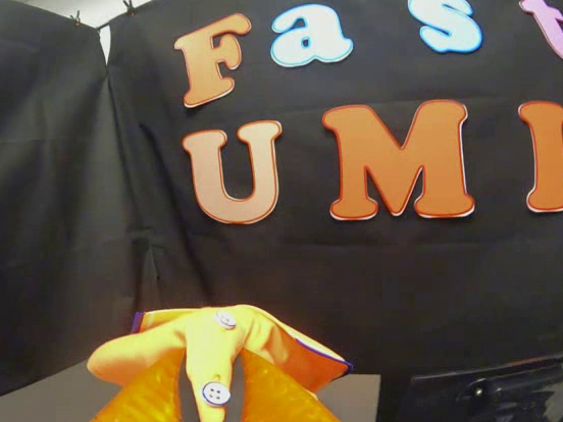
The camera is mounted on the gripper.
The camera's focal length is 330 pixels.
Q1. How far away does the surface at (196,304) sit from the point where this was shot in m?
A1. Around 1.096 m.

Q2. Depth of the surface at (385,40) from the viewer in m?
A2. Roughly 0.762 m from the viewpoint.

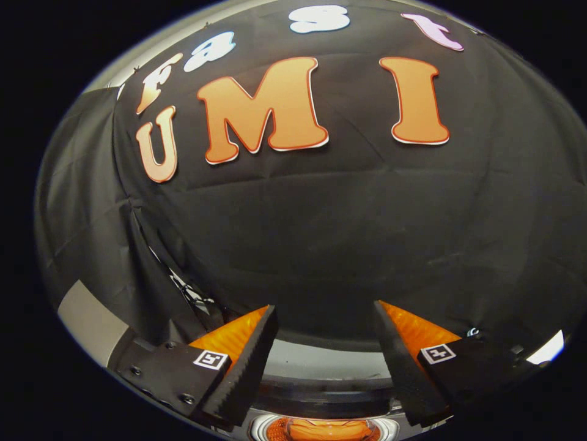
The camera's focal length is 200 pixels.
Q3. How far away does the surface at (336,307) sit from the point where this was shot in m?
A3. Around 0.721 m.

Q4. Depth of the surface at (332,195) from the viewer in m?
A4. Roughly 0.520 m from the viewpoint.

